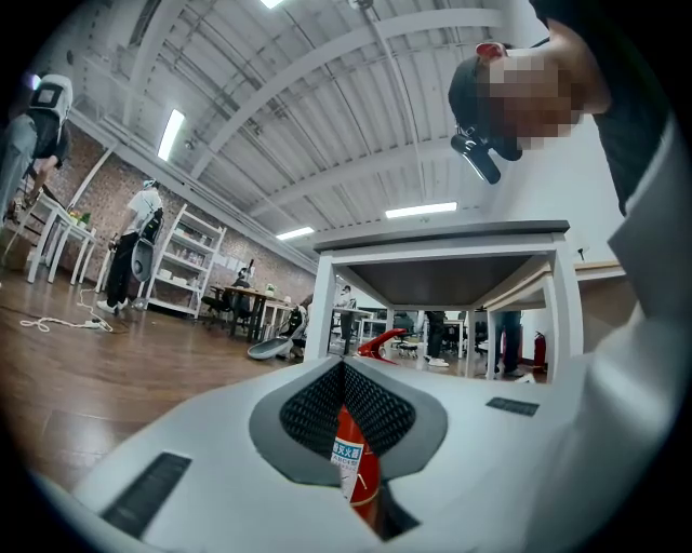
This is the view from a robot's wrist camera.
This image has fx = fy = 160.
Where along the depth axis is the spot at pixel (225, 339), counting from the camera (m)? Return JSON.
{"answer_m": 1.85}
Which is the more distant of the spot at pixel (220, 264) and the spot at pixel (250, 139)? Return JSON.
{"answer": "spot at pixel (220, 264)"}
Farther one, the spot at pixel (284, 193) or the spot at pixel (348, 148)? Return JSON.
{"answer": "spot at pixel (284, 193)"}
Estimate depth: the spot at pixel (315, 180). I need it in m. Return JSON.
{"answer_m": 2.65}
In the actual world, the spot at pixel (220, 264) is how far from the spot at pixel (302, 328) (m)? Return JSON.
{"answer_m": 3.04}
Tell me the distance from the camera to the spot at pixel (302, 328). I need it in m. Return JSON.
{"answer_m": 1.76}
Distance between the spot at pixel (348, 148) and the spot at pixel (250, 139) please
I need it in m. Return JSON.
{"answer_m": 1.62}
